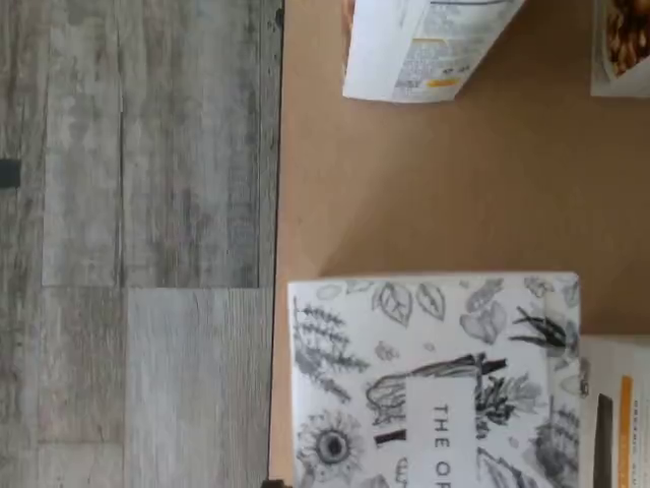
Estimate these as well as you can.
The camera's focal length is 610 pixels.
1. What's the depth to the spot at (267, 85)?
I'd say 15.4 inches.
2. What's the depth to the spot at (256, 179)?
I'd say 15.3 inches.
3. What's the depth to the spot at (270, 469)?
I'd say 12.3 inches.
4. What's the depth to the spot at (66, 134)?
I'd say 15.3 inches.
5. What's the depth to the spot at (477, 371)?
I'd say 5.1 inches.
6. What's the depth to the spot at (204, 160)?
I'd say 15.3 inches.
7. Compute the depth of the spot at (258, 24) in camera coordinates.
The spot at (258, 24) sits about 15.5 inches away.
